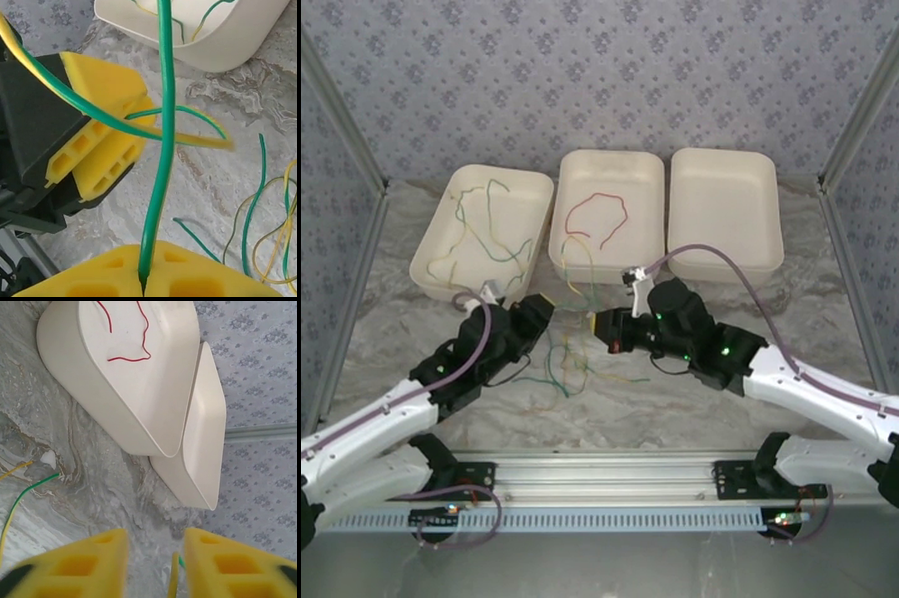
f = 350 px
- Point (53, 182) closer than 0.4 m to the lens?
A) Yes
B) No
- A
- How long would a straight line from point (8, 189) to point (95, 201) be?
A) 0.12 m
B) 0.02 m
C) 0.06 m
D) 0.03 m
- C
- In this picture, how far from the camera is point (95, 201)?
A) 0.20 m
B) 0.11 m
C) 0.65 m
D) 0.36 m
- A
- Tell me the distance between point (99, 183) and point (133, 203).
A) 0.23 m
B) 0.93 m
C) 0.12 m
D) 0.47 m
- A
